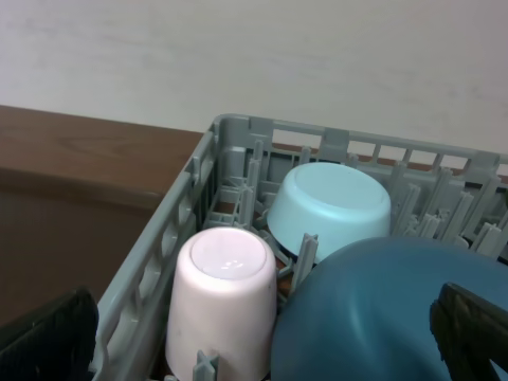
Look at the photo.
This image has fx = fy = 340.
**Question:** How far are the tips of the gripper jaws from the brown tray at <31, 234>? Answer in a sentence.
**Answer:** Measured at the fingertips, my distance to the brown tray at <31, 234> is 336 mm.

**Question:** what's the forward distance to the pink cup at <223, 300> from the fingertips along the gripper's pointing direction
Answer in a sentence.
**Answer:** To be level with the pink cup at <223, 300>, the gripper must still advance 67 mm.

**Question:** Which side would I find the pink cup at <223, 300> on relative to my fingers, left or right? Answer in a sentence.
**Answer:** To reach the pink cup at <223, 300>, the hand has to go left.

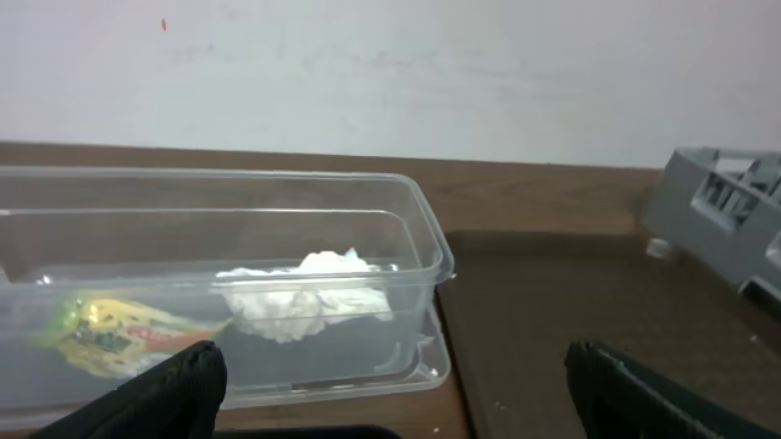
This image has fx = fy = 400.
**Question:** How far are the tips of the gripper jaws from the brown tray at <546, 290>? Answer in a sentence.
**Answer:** Measured at the fingertips, my distance to the brown tray at <546, 290> is 321 mm.

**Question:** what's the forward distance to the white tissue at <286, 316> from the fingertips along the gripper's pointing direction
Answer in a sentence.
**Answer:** To be level with the white tissue at <286, 316>, the gripper must still advance 110 mm.

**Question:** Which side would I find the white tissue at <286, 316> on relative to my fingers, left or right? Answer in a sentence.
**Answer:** To reach the white tissue at <286, 316>, the hand has to go left.

